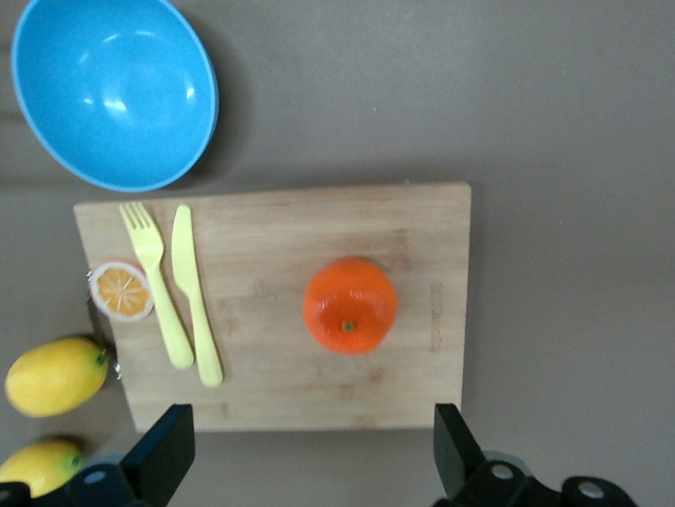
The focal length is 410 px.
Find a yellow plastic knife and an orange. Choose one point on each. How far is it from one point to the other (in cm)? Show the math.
Yellow plastic knife: at (184, 259), depth ≈ 34.8 cm
Orange: at (350, 303), depth ≈ 30.3 cm
Difference across the image ≈ 14.5 cm
Depth difference = 34.8 - 30.3 = 4.5 cm
Straight-line distance = sqrt(difference across the image^2 + depth difference^2) = sqrt(14.5^2 + 4.5^2) = 15.2 cm
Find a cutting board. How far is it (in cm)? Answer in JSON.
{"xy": [264, 243], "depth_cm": 34.5}
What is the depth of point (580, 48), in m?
0.302
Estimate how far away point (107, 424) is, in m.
0.432
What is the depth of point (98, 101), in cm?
30.4
